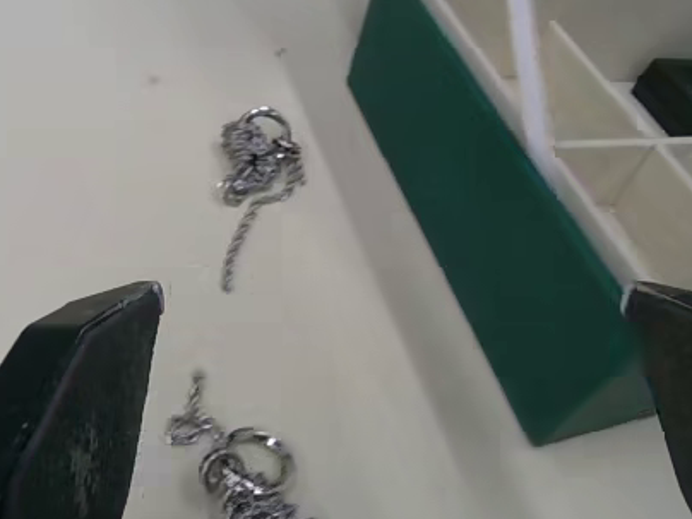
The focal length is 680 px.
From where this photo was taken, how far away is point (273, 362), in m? The camera is 0.192 m from point (273, 362).
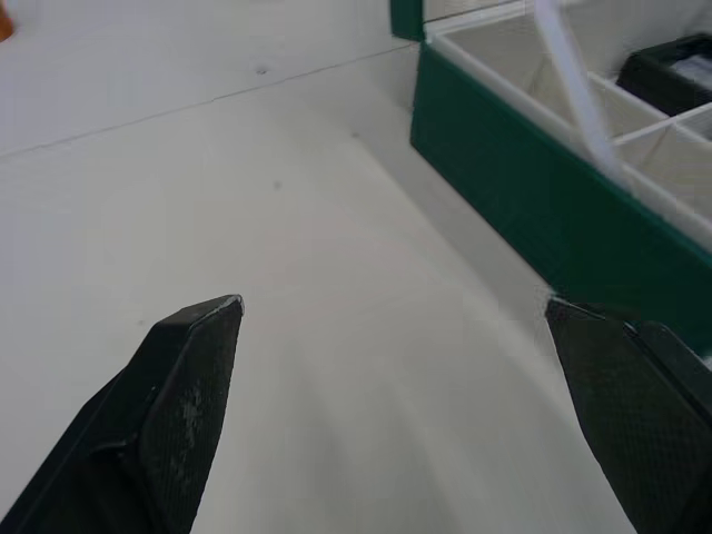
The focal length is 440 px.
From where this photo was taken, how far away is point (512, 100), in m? The camera is 0.170 m from point (512, 100).
